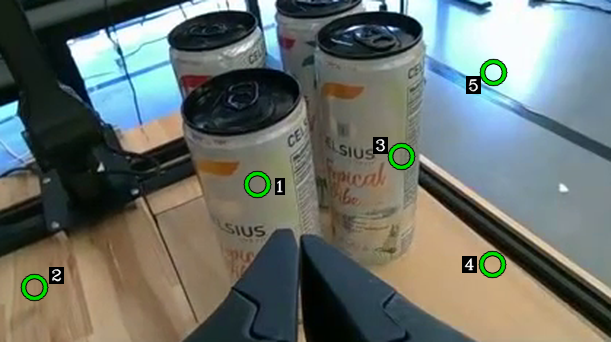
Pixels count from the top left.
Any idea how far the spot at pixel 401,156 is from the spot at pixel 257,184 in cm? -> 9.9
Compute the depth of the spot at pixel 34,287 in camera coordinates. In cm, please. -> 52.5
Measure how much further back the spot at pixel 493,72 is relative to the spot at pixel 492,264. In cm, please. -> 212.9
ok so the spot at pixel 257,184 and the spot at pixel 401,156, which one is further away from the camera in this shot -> spot at pixel 401,156
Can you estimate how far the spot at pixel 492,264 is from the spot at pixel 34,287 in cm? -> 49.0
